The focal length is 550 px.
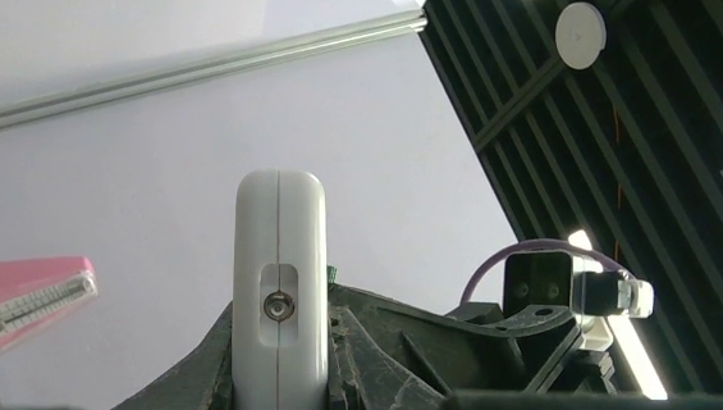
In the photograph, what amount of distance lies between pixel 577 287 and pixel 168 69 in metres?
0.89

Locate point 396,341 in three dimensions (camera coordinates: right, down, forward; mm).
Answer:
(12, 51, 204)

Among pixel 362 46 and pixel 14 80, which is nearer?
pixel 14 80

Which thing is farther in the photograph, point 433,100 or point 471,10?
point 471,10

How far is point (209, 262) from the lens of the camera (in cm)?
91.3

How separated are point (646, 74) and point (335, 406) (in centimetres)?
223.5

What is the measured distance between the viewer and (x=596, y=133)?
2.28 metres

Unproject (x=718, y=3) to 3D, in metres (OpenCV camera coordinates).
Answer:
(1.064, -0.601, 1.825)

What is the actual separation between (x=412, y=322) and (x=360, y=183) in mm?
841

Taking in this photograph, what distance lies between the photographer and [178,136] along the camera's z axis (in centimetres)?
98.3

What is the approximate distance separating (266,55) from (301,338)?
3.430 ft

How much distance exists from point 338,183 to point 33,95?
1.806ft

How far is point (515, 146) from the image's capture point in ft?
9.10

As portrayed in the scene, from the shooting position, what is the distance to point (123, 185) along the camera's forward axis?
3.020 ft

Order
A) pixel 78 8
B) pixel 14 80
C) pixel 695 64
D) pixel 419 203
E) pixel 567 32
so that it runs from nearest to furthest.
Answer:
pixel 78 8, pixel 14 80, pixel 419 203, pixel 695 64, pixel 567 32

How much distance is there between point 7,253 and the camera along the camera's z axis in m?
0.82

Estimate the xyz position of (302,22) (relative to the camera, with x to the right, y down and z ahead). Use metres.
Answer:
(-0.113, -0.341, 1.057)

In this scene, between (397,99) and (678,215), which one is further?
(678,215)

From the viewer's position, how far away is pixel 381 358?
103 millimetres

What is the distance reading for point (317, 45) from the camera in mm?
1116

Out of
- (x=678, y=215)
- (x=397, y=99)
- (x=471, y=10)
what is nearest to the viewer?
(x=397, y=99)

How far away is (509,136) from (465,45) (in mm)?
523

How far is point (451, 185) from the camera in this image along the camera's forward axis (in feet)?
3.60
